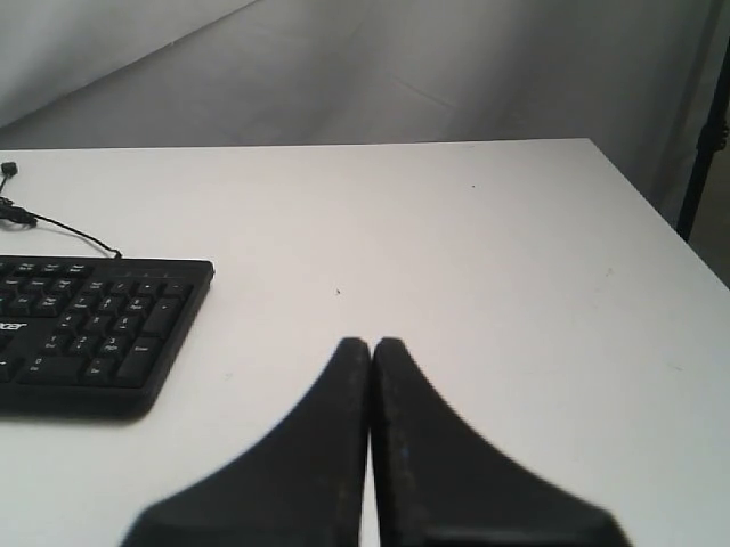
Tell me which of point (643,294) and point (615,104) sits nearer to the lens. -> Point (643,294).
Along the viewing direction, how far away is point (558,45)? -> About 78.6 cm.
Out of point (697,316) and point (22,250), which is closer in? -> Point (697,316).
How far is point (22,250) away from point (599,30)? -> About 74.0 cm.
Who's closer to the camera, point (413,494) or point (599,30)? -> Point (413,494).
